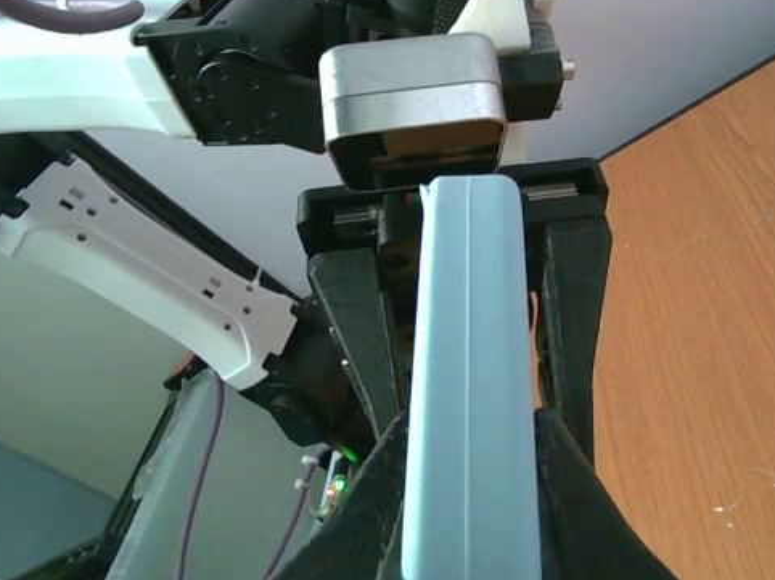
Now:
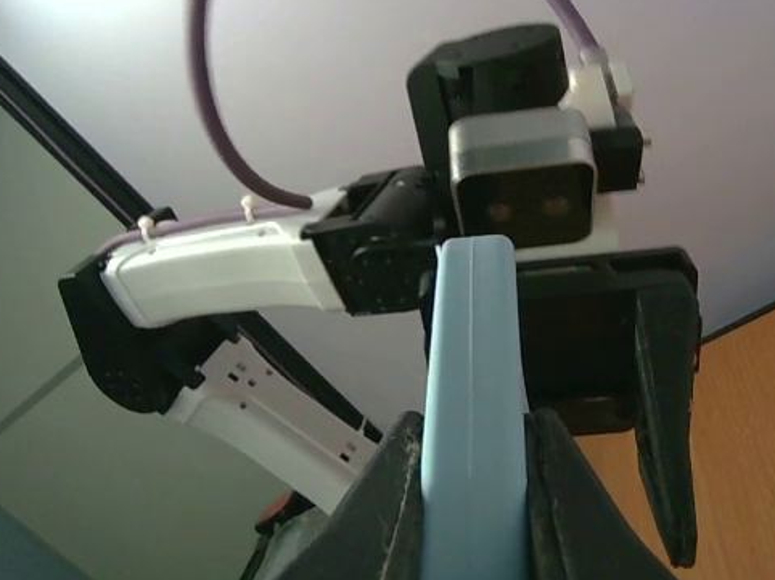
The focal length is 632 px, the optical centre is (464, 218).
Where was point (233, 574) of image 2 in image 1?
[158, 429]
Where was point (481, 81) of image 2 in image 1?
moved
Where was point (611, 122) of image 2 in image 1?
moved
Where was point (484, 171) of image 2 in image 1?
moved
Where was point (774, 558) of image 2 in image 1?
[640, 359]
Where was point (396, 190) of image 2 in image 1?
moved
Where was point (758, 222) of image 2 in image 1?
[650, 35]
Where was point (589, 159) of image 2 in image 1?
moved
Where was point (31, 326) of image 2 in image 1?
out of view
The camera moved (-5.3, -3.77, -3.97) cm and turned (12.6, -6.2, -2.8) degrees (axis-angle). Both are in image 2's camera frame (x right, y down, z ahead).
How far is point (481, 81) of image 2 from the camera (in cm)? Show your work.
In image 1: it moved, so can't triangulate
Depth ≈ 26.1 cm
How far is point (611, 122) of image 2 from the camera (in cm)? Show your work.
In image 1: it moved, so can't triangulate
Depth ≈ 19.7 cm
